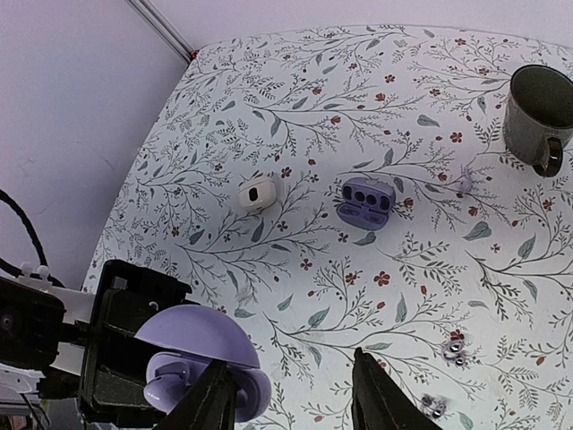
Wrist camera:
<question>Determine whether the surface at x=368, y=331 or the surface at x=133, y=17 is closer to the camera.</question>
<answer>surface at x=368, y=331</answer>
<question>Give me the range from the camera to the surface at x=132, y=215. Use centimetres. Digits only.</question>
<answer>54.7</answer>
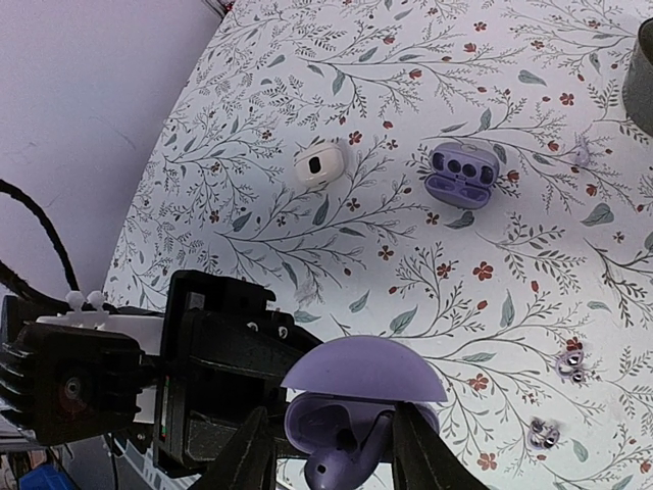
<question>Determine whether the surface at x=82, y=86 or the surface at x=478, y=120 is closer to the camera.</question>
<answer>surface at x=478, y=120</answer>
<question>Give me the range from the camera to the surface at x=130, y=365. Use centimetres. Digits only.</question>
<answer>10.5</answer>
